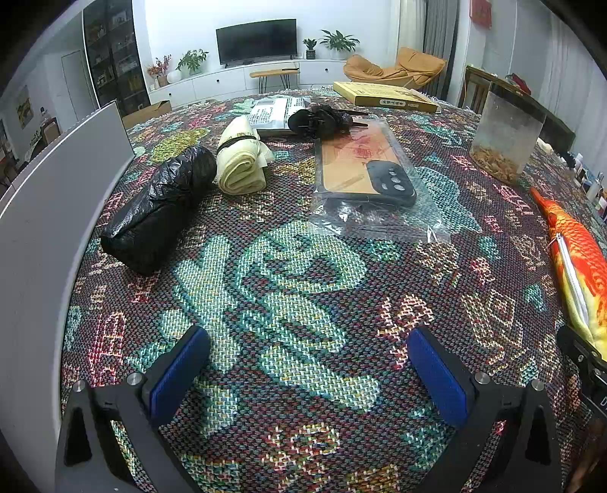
<question>How far into the scene is point [305, 423], counting from the camera? Report lengths in inches.</question>
<answer>Around 3.2 inches.</answer>
<question>How far from the camera would you say point [236, 75] is? Report lengths in inches.</question>
<answer>Around 71.0 inches.</answer>
<question>Could you estimate how far point [199, 151] is from the camera? Report lengths in inches.</question>
<answer>Around 5.9 inches.</answer>
<question>Looking at this photo, what's the depth of point [137, 364]? Report lengths in inches.</question>
<answer>Around 3.6 inches.</answer>
<question>Which one is more distant from the lens: point [255, 380] or point [367, 65]?</question>
<answer>Point [367, 65].</answer>
<question>Camera-to-point [450, 159] range? Report lengths in inches.</question>
<answer>Around 8.5 inches.</answer>
